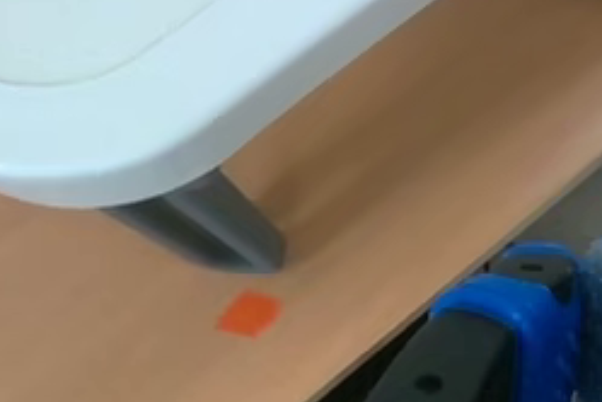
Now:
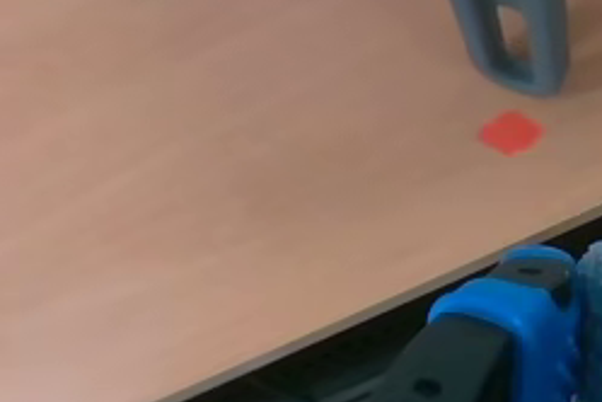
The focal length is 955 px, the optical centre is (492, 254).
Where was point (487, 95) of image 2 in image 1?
[215, 286]
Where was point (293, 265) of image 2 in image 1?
out of view
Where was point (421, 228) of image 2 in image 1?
out of view
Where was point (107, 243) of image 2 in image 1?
out of view
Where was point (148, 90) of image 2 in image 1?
out of view
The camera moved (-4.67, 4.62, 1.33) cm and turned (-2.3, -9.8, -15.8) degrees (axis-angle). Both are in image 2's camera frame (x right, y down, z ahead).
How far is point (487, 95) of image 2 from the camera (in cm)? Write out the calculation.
In image 1: (215, 286)
Lens distortion: small
Without the rotation = (215, 286) rotated by (2.3, 9.8, 15.8) degrees = (390, 195)
Parallax in y = 195 − 95 = 100 px
Pixels from centre = 195 − 254 = -59 px
Depth = (focal length × move down − pixels from centre × move ahead) / parallax = (955 × 4.62 − (-59) × 1.33) / 100 = (4412.1 − (-78.47)) / 100 = 4490.57 / 100 = 44.9 cm
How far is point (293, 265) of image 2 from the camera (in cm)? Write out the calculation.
In image 1: out of view, so can't triangulate
Depth ≈ 45.5 cm
